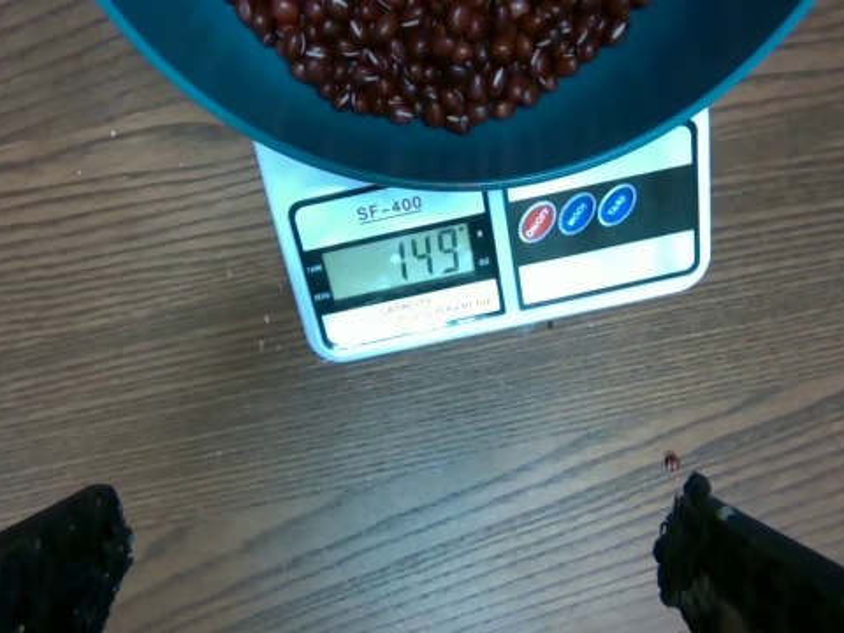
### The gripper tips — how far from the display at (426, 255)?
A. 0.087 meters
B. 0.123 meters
B

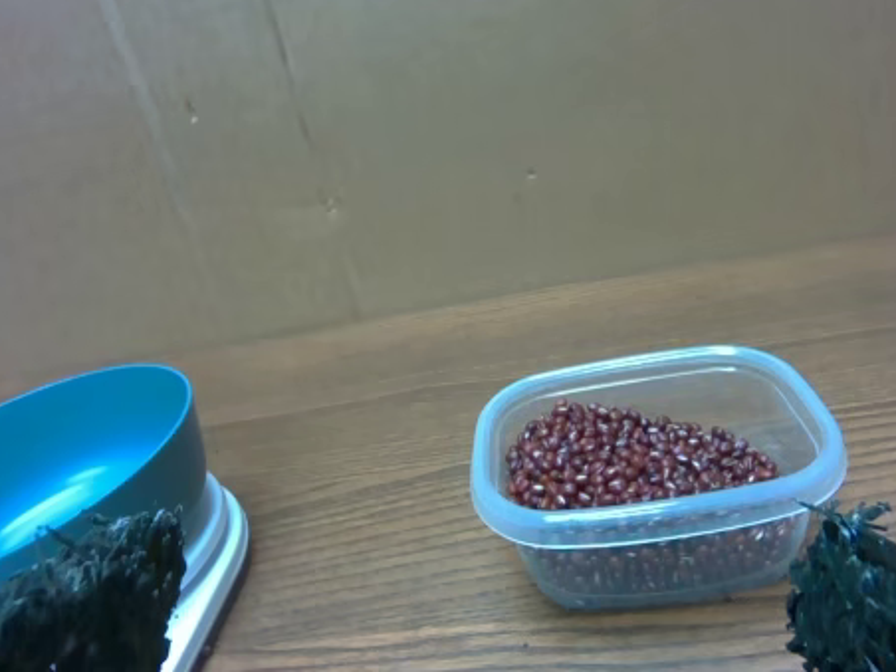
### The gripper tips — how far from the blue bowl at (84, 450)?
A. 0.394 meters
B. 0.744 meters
A

